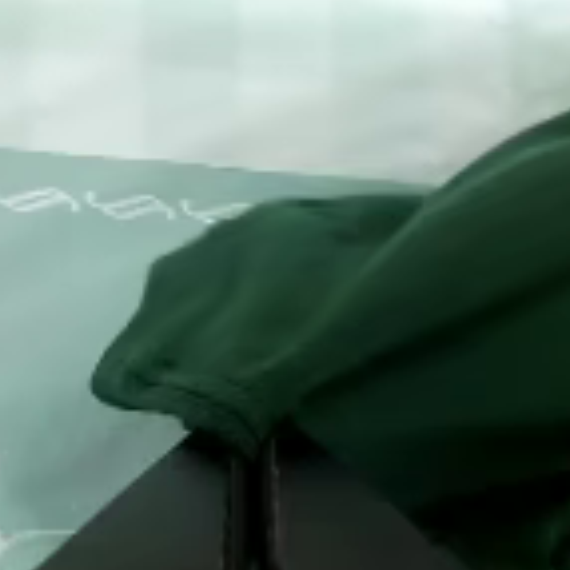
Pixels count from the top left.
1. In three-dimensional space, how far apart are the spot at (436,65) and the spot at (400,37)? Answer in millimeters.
19 mm.
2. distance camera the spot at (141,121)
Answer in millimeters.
356 mm.
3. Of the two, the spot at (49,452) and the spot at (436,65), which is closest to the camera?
The spot at (49,452).
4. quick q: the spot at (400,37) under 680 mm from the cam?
Yes.
